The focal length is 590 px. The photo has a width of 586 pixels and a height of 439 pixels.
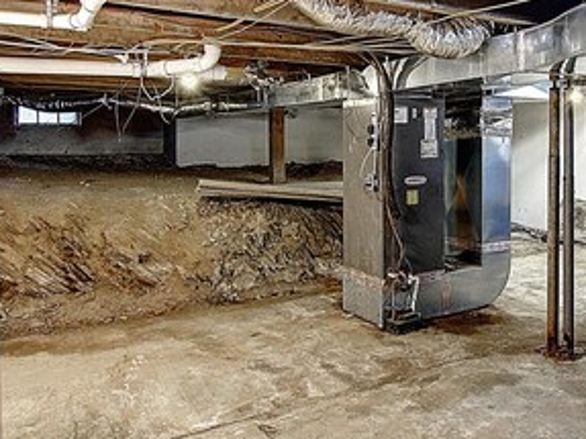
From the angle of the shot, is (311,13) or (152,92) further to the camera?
(152,92)

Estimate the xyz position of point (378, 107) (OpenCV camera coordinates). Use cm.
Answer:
(64, -82, 422)

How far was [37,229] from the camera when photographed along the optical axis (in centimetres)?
545

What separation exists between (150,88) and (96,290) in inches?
93.5

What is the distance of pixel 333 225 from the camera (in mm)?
6160

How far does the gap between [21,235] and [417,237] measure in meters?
3.23

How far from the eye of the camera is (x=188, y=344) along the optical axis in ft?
14.0

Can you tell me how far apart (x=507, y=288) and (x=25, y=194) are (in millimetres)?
4409

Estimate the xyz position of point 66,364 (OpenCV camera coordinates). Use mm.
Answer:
(-1308, 843, 4046)

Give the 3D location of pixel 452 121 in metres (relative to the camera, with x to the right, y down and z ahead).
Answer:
(1.38, -0.84, 4.86)

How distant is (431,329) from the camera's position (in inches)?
167

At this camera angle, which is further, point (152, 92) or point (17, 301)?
point (152, 92)

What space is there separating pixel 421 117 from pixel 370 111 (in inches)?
15.4

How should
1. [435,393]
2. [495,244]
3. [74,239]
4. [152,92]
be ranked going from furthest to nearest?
1. [152,92]
2. [74,239]
3. [495,244]
4. [435,393]

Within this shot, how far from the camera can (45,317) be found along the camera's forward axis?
194 inches

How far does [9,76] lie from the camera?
17.8ft

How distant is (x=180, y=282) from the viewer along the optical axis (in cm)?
544

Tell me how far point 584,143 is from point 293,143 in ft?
14.7

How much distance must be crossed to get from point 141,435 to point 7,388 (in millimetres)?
1070

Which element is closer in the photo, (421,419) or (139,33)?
(421,419)

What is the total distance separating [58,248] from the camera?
17.7 feet

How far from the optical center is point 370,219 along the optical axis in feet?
14.5

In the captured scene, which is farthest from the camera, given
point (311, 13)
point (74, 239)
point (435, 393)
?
point (74, 239)
